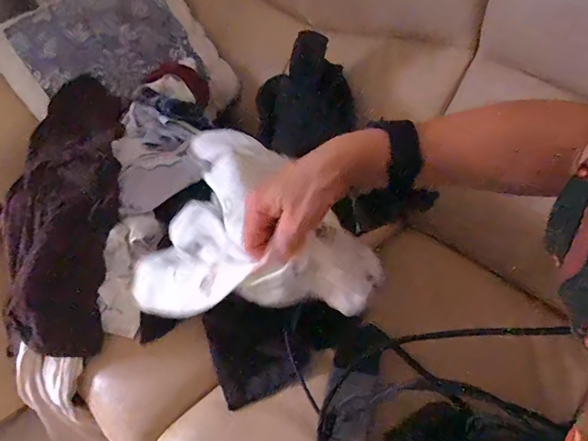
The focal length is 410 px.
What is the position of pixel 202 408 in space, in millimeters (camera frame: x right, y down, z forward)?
(-116, 237, 515)

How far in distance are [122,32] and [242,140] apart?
532 millimetres

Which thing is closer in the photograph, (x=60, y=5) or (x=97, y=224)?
(x=97, y=224)

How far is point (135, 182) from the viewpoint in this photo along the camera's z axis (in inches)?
24.49

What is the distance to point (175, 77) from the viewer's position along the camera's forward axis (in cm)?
82.4

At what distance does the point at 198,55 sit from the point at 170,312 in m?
0.600

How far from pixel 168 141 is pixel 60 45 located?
12.98 inches

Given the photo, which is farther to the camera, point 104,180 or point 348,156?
point 104,180

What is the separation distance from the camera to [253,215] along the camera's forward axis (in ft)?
1.178

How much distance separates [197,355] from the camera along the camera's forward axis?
0.548 meters

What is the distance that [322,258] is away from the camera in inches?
14.78

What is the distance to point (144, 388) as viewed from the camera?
1.787ft

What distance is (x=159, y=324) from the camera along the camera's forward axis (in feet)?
1.861

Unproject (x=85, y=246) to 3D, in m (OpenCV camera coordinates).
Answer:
(-0.302, 0.038, 0.591)

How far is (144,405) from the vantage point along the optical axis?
535 millimetres

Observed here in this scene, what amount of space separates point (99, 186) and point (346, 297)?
41.7 cm

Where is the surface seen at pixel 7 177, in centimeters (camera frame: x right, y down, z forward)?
(-62.1, -9.4, 88.3)

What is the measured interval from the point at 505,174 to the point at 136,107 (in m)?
0.638

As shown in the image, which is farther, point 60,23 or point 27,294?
point 60,23

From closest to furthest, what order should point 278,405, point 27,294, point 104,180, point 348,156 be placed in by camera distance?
point 348,156
point 278,405
point 27,294
point 104,180

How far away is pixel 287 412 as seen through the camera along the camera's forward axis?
0.485 meters

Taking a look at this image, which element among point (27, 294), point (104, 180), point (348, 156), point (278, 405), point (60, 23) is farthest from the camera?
point (60, 23)

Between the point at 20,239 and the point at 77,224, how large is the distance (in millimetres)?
76
